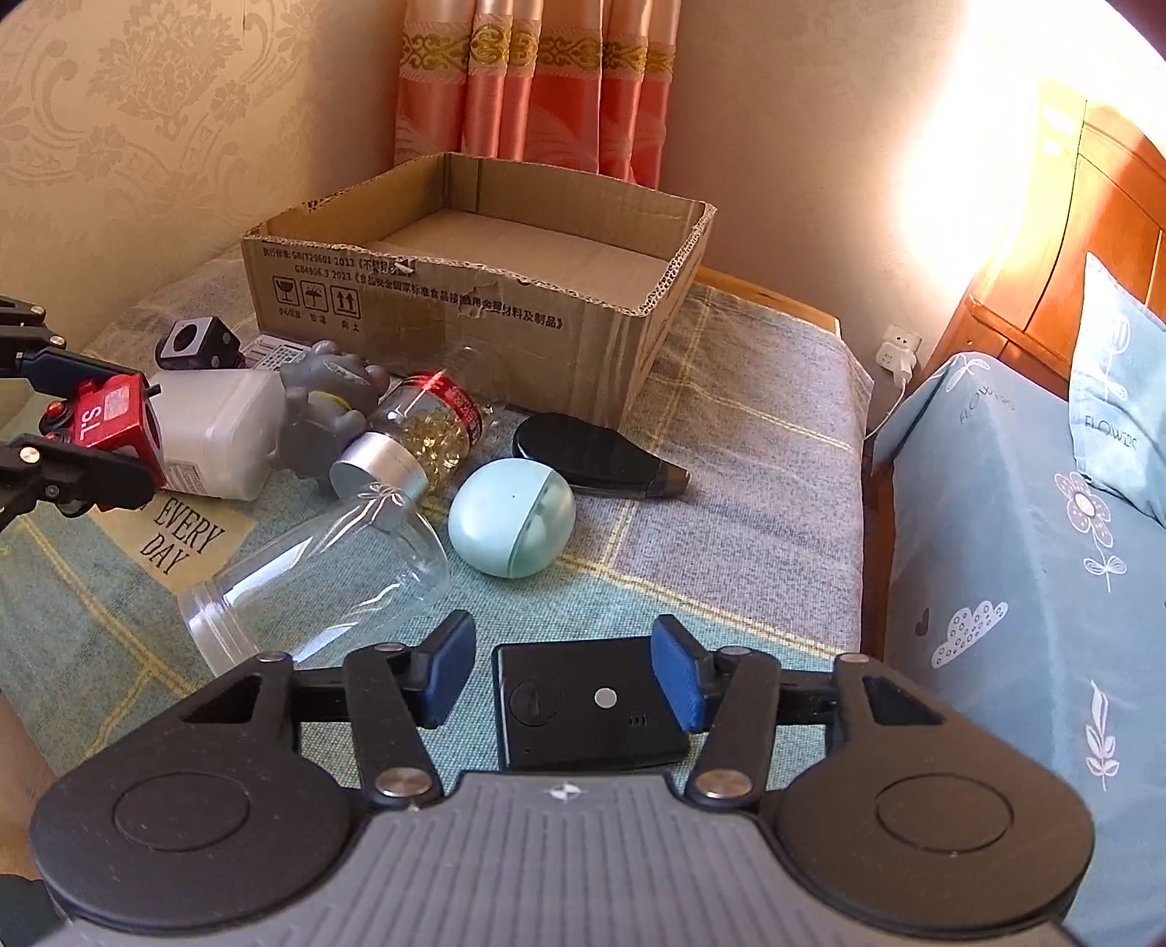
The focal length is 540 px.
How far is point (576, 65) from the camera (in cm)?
55.7
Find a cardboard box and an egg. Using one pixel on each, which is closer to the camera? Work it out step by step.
Cardboard box: pixel (560, 271), depth ≈ 38.5 cm
Egg: pixel (511, 514), depth ≈ 21.7 cm
Compare the depths: 21.7 < 38.5
Closer: egg
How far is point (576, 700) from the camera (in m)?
0.183
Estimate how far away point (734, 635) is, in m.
0.217
